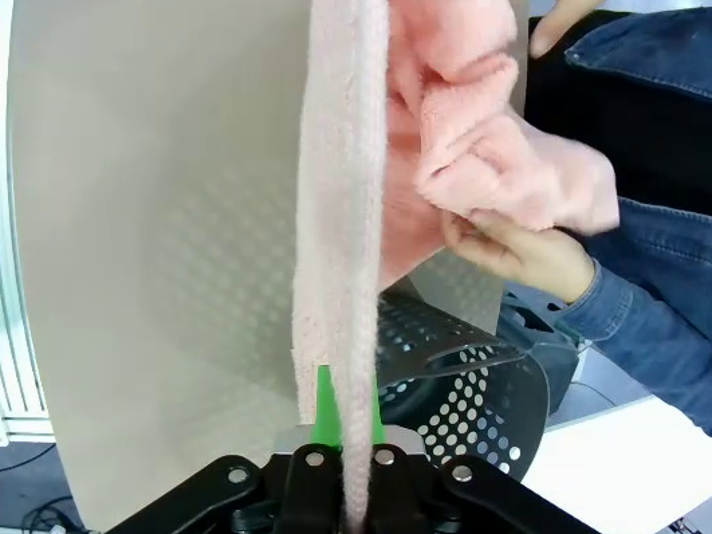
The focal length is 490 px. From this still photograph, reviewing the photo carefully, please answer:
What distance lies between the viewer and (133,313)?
492 mm

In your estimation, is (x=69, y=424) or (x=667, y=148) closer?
(x=667, y=148)

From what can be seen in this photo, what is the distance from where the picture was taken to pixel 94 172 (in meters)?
0.439

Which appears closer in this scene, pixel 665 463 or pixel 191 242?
pixel 191 242

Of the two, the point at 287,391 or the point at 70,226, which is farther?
the point at 287,391

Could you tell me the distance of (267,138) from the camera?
489 millimetres

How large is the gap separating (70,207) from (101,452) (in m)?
0.312

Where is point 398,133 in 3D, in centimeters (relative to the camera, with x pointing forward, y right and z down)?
(45.7, 4.2, -12.9)

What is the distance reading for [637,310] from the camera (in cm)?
42.0

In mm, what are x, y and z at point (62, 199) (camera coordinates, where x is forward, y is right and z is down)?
(434, -303, -71)

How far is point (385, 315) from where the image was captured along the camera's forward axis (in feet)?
1.580

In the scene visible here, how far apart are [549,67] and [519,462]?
0.466 meters

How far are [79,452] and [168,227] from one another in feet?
1.047

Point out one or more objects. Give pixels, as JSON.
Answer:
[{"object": "towel", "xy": [349, 212]}]

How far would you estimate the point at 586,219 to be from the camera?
0.442 m

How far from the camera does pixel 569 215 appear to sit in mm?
428

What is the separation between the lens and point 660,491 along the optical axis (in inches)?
41.80

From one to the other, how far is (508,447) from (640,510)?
0.935 metres
